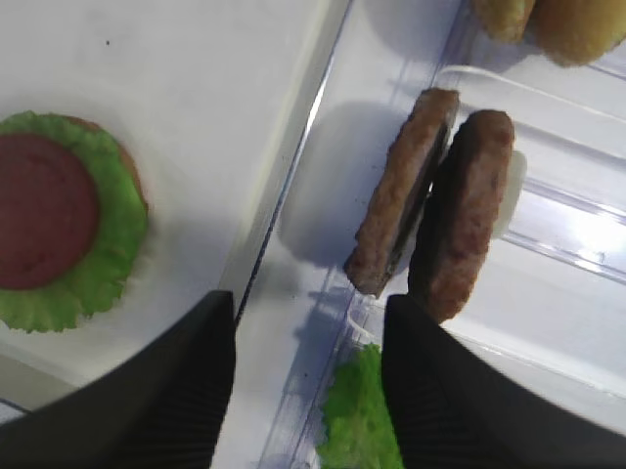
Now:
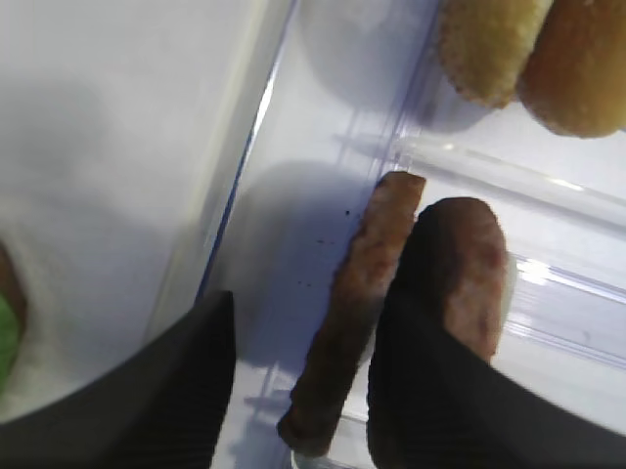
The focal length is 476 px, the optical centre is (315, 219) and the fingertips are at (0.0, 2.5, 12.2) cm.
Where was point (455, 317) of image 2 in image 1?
[474, 176]
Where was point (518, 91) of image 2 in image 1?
[533, 34]
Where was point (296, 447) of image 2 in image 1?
[356, 276]
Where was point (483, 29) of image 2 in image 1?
out of view
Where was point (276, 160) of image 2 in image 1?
[341, 101]
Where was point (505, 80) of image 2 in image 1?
[516, 12]
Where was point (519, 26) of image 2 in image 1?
out of view
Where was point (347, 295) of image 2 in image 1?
[399, 157]
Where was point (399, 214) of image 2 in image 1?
[437, 108]
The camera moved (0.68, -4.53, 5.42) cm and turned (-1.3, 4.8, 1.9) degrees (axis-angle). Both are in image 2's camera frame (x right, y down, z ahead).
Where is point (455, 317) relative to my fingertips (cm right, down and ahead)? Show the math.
In image 1: (474, 176)
Lens distortion: small
Corrected for the turn = (474, 176) rotated by (1.3, -4.8, -1.9) degrees = (429, 162)
Parallax in y = 162 - 317 = -155 px
Pixels from centre = 162 - 219 = -57 px
Depth = (focal length * move down - pixels from centre * move ahead) / parallax = (476 * (-4.53) - (-57) * 5.42) / (-155) = (-2156.28 - (-308.94)) / (-155) = -1847.34 / (-155) = 11.9 cm
Right of the camera = (x - centre x) * depth / focal length = (455 - 315) * 11.9 / 476 = 3.5 cm
Down from the camera = (y - centre y) * depth / focal length = (317 - 219) * 11.9 / 476 = 2.5 cm
Offset = (right, down, depth) - fingertips = (3.5, 2.5, 11.9) - (0.0, 2.5, 12.2) = (3.5, 0.0, -0.3) cm
If I closed now, would that point be between the fingertips? maybe
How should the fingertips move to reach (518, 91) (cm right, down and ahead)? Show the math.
In image 1: (533, 34)
Lens distortion: small
Corrected for the turn = (533, 34) rotated by (1.3, -4.8, -1.9) degrees = (482, 22)
Parallax in y = 22 - 91 = -69 px
Pixels from centre = 22 - 219 = -197 px
Depth = (focal length * move down - pixels from centre * move ahead) / parallax = (476 * (-4.53) - (-197) * 5.42) / (-69) = (-2156.28 - (-1067.74)) / (-69) = -1088.54 / (-69) = 15.8 cm
Right of the camera = (x - centre x) * depth / focal length = (518 - 315) * 15.8 / 476 = 6.7 cm
Down from the camera = (y - centre y) * depth / focal length = (91 - 219) * 15.8 / 476 = -4.2 cm
Offset = (right, down, depth) - fingertips = (6.7, -4.2, 15.8) - (0.0, 2.5, 12.2) = (6.7, -6.7, 3.6) cm
If I closed now, would that point be between the fingertips? no
